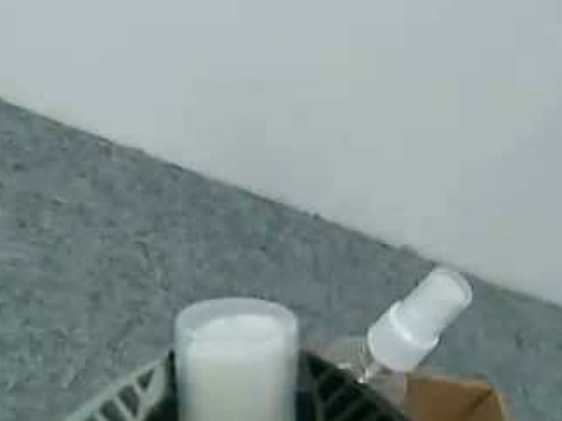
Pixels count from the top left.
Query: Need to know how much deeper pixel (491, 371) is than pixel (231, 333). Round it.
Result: 0.40 metres
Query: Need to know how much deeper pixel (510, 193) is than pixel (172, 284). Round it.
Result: 0.08 metres
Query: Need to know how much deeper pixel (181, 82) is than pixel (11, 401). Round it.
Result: 0.16 metres
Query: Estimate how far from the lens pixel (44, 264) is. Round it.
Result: 0.43 metres
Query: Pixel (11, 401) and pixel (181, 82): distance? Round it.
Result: 0.24 metres
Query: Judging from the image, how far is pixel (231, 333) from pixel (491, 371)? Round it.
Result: 0.43 metres
